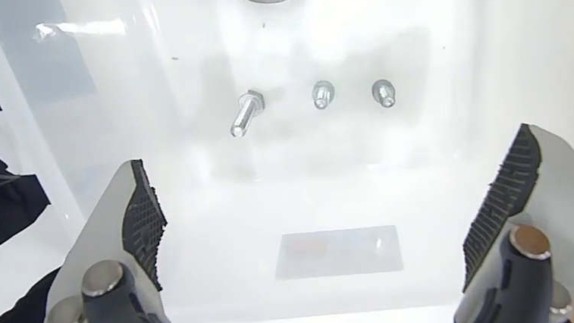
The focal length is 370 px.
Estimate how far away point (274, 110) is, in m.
0.22
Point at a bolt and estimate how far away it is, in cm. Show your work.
Location: (252, 103)
Endpoints: (241, 136), (255, 91)
Span in the image = √((255 − 241)² + (136 − 91)²) = 47 px
True span ≈ 2.7 cm
Depth = focal length × true span / span in the image = 370 × 2.7 / 47 = 21.3 cm
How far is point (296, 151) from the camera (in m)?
0.23
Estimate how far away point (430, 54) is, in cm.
20.0
